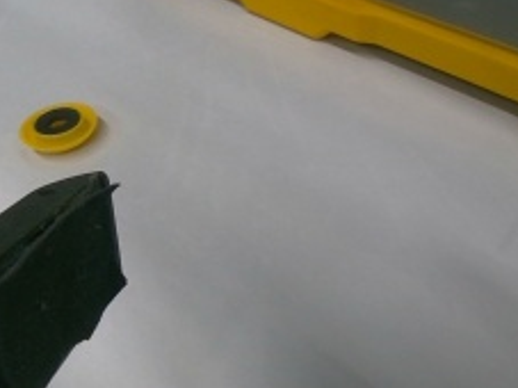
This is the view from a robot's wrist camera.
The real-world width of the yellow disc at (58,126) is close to 29 millimeters.
